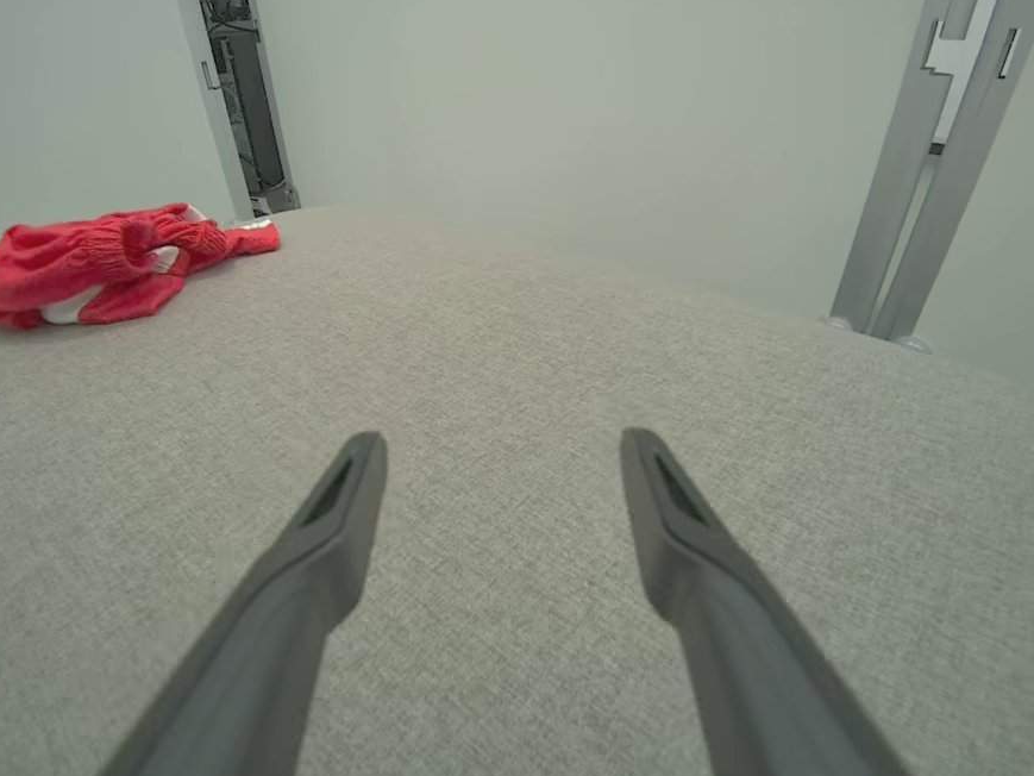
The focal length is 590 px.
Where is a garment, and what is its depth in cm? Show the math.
Position in the image: (67, 273)
Edge pixels: (113, 213), (128, 318)
Size in pixels = √((128 − 113)² + (318 − 213)²) = 106 px
Actual size ≈ 6.1 cm
Depth = focal length × actual size / size in pixels = 590 × 6.1 / 106 = 34.0 cm
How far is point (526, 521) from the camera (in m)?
0.199
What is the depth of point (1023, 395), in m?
0.269
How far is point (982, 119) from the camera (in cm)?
45.9
